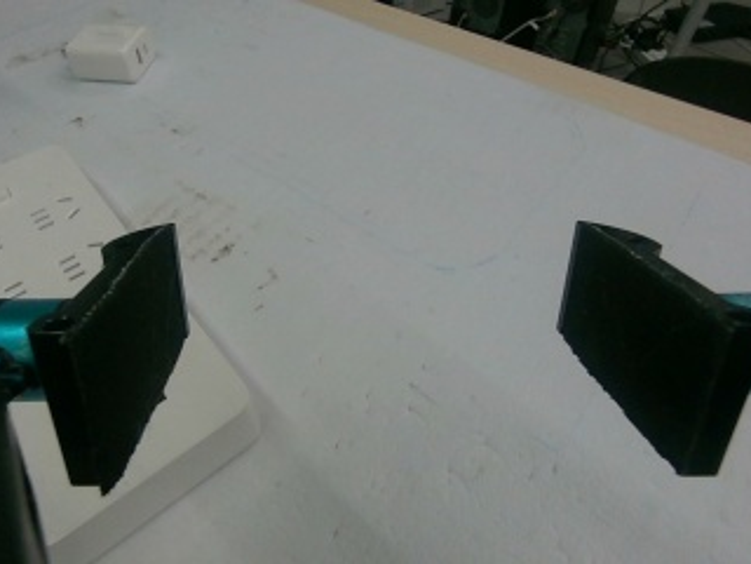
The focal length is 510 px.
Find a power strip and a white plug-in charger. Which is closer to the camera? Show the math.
Power strip: at (10, 229), depth ≈ 25.3 cm
White plug-in charger: at (111, 52), depth ≈ 37.8 cm
Comparison: 25.3 < 37.8
Closer to the camera: power strip
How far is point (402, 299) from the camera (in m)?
0.256
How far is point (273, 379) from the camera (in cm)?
23.0
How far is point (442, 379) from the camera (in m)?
0.228
